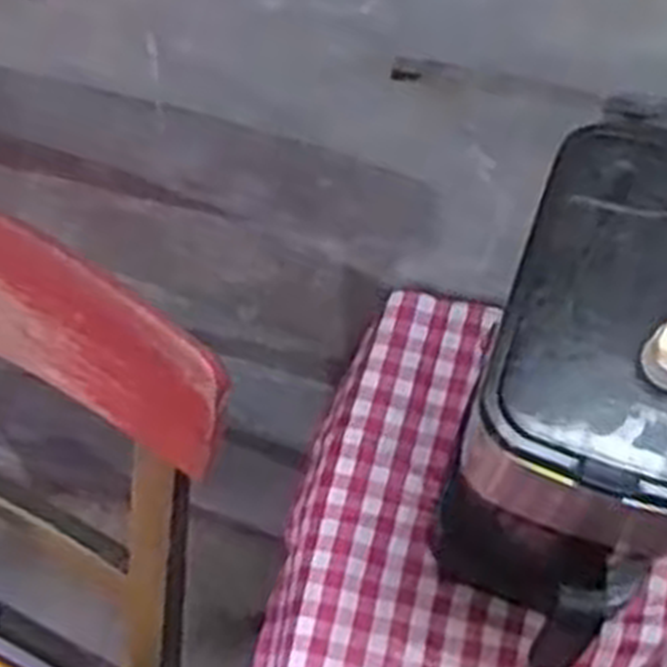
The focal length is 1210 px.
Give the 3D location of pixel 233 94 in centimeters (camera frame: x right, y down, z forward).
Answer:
(-6.2, -14.6, 74.4)

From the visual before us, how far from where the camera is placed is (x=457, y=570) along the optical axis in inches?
31.43

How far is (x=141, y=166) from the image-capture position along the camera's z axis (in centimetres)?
83.0

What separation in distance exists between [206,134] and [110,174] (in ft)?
0.336

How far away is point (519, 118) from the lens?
0.716 metres

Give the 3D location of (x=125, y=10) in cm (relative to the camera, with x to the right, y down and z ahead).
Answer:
(-12.0, -18.5, 69.3)

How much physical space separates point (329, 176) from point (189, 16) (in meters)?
0.159

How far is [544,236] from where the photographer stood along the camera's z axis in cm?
62.7

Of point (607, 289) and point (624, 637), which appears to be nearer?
point (607, 289)

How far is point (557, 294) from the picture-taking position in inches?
24.15

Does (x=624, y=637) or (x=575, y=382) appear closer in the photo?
(x=575, y=382)

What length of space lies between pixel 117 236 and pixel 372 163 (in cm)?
24.1

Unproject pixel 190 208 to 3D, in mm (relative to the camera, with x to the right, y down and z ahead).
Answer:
(-105, -92, 888)

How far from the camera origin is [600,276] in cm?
61.9

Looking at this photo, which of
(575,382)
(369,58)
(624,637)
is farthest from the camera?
(624,637)

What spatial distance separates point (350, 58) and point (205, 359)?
0.189 meters

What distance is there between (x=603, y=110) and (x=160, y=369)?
11.24 inches

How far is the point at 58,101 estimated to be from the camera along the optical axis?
2.577 ft

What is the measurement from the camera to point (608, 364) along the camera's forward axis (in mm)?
600

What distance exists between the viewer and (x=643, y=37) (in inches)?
25.38

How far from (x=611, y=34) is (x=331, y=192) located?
22.9cm

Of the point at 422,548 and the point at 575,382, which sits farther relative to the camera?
the point at 422,548

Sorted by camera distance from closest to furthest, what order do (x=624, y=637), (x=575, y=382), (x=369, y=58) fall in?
(x=575, y=382), (x=369, y=58), (x=624, y=637)
